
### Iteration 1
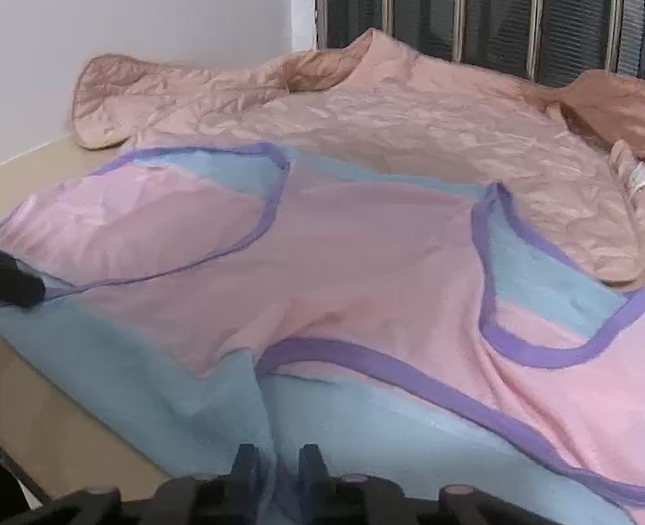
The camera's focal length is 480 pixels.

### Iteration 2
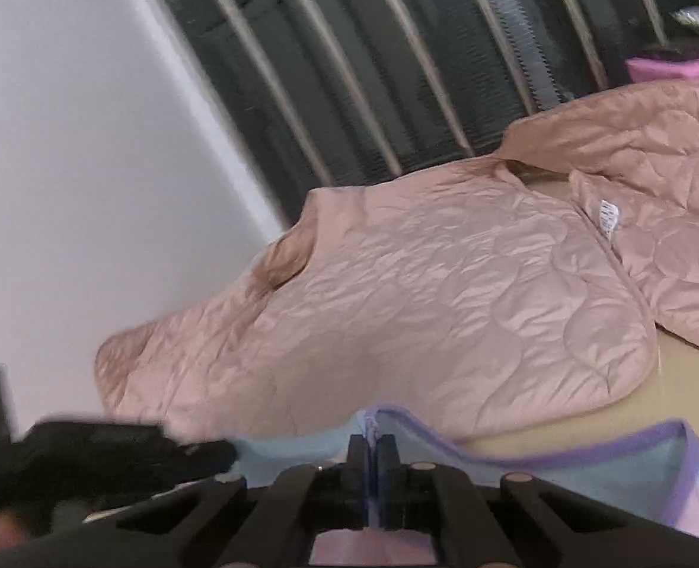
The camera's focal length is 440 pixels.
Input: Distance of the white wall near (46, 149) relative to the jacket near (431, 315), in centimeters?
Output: 68.5 centimetres.
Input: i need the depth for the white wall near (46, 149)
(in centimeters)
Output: 60.4 centimetres.
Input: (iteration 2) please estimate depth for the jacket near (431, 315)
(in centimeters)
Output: 40.7 centimetres.
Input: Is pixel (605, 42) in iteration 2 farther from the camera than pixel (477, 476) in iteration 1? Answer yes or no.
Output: Yes.
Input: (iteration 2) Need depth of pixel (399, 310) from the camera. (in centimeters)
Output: 44.7 centimetres.
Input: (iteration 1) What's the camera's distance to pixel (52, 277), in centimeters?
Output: 27.9 centimetres.
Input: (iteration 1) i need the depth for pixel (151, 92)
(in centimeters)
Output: 69.3 centimetres.
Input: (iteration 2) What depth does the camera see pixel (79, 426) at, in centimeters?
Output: 19.6 centimetres.
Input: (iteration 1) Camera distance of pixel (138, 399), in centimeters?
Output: 19.1 centimetres.
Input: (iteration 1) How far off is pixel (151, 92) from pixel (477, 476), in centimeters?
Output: 71.2 centimetres.
